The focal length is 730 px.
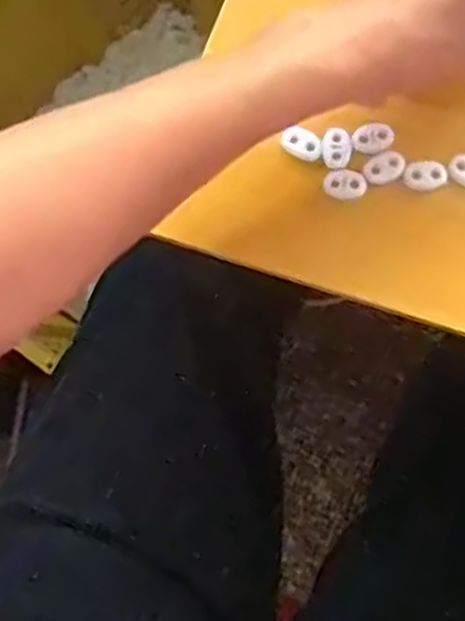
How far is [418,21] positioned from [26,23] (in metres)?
0.613

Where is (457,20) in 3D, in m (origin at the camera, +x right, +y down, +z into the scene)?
(0.103, -0.132, 0.309)

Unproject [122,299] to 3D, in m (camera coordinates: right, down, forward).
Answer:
(-0.073, -0.010, 0.513)

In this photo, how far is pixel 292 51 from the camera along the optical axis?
30.1cm

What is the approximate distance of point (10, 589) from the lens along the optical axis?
1.577 feet

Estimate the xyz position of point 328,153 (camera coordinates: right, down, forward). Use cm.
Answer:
(5.1, -8.3, 38.1)

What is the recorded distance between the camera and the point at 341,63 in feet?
0.998

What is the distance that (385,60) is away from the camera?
0.314 m

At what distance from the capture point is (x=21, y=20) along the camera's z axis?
0.785 m

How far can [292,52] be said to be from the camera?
300mm

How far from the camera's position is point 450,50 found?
32.6 cm

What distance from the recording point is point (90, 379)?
1.658 feet

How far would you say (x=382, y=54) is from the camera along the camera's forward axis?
31.0 centimetres
